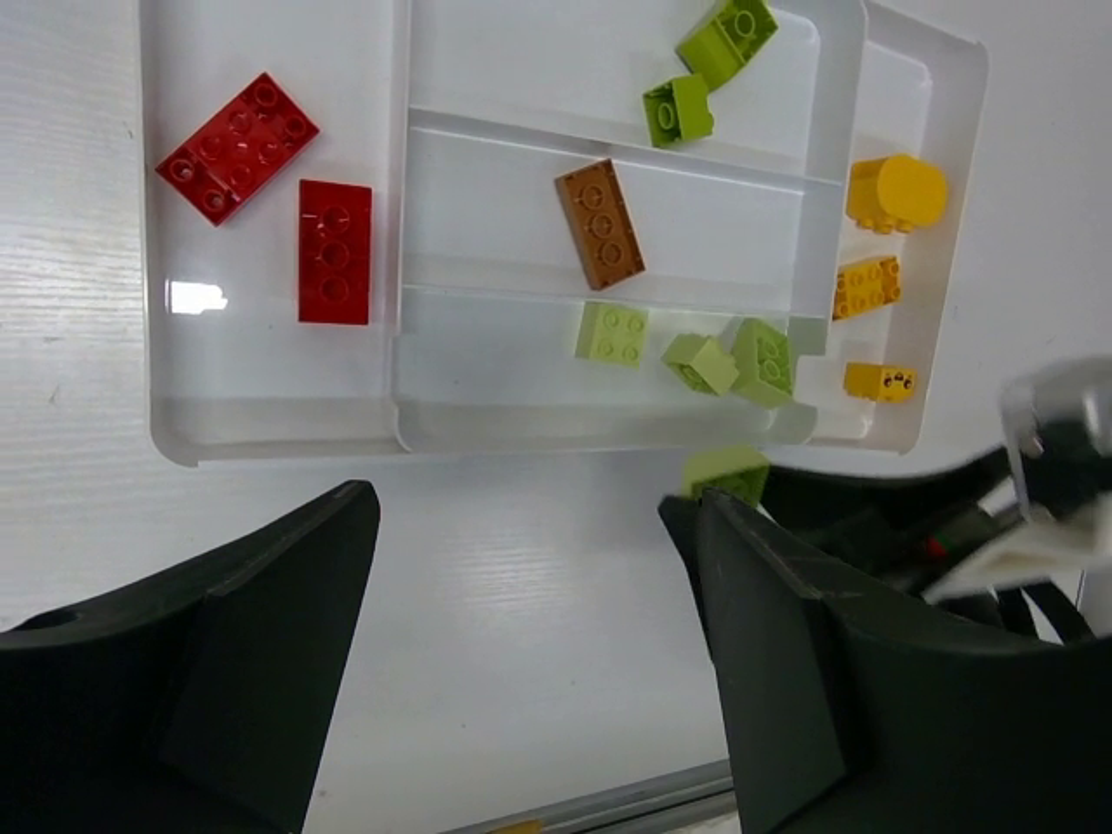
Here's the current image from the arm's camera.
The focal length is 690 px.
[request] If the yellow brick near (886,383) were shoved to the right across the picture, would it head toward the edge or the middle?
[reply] The edge.
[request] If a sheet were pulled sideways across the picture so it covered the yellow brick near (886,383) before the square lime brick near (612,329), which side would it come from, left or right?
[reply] Right.
